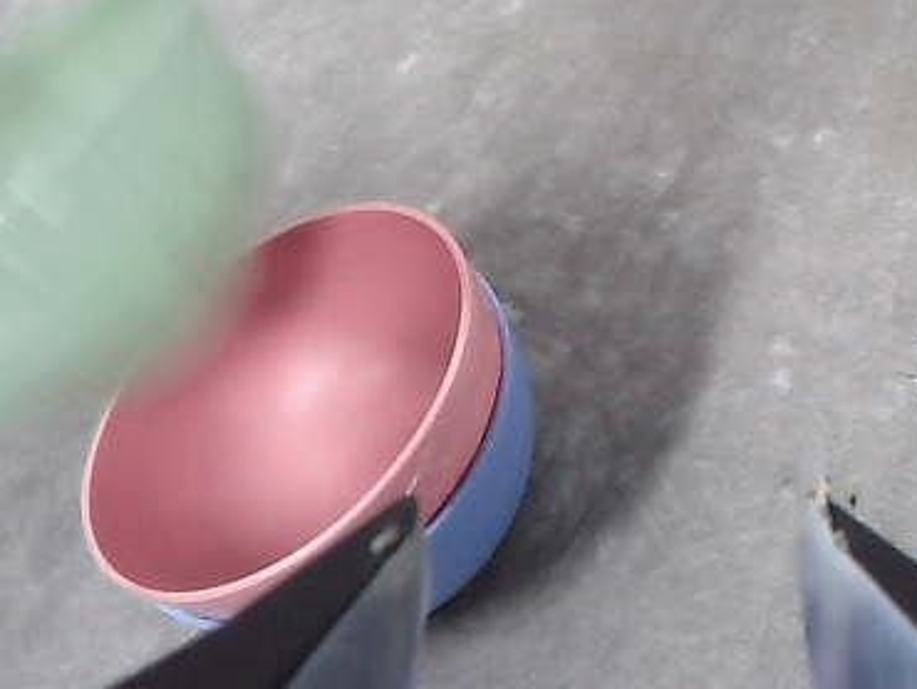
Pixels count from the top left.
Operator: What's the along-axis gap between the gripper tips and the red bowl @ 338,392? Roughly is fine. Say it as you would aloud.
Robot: twenty-eight centimetres
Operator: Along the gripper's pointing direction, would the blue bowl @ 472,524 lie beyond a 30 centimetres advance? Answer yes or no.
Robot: no
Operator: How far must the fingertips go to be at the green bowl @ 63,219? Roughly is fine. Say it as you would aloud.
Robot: twenty-one centimetres
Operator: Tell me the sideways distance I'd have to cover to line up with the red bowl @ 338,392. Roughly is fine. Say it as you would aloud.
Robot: left by eleven centimetres
